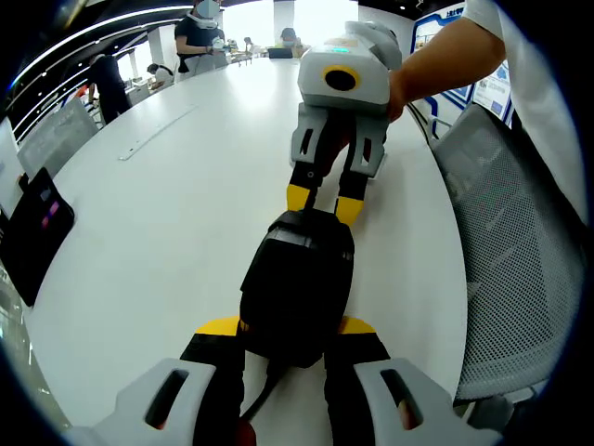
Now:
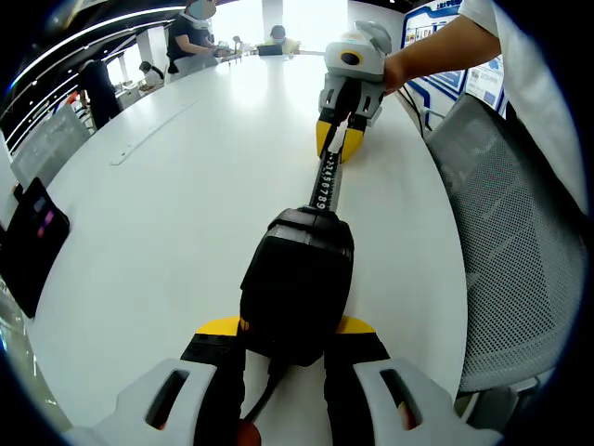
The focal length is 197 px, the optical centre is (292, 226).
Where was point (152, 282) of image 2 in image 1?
[154, 279]
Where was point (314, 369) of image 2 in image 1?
[313, 370]
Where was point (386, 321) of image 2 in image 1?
[386, 325]
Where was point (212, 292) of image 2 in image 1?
[214, 290]
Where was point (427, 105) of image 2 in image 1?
[434, 113]
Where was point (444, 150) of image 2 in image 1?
[449, 158]
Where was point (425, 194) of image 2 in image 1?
[429, 202]
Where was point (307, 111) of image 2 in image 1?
hidden
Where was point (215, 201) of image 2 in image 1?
[221, 201]
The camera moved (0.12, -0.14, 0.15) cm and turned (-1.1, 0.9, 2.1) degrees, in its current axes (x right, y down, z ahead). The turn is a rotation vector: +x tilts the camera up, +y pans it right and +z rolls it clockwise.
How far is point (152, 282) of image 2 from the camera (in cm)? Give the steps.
Same point in image 1: (154, 279)
Lens distortion: too large to triangulate
Depth: about 14.6 cm
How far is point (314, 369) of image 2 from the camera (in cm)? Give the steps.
Same point in image 1: (313, 370)
Lens distortion: too large to triangulate
Depth: about 11.5 cm
